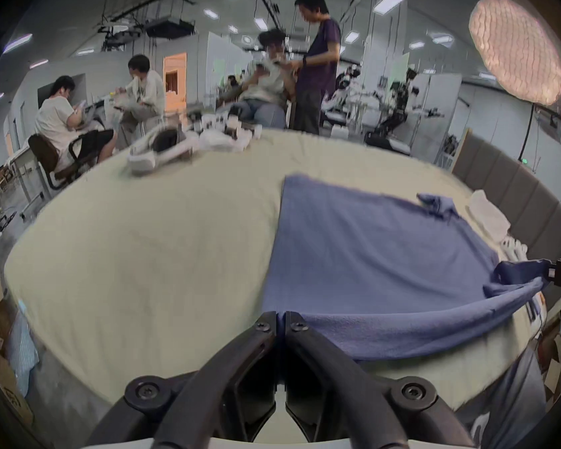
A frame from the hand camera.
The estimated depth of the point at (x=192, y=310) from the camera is one hundred ninety-seven millimetres.
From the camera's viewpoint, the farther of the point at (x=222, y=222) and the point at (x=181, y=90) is the point at (x=181, y=90).
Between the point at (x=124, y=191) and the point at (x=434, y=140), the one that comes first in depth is the point at (x=124, y=191).
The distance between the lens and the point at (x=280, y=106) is one thousand two hundred eighteen millimetres.
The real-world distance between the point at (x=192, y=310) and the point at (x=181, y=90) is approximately seven thousand seven hundred seven millimetres.
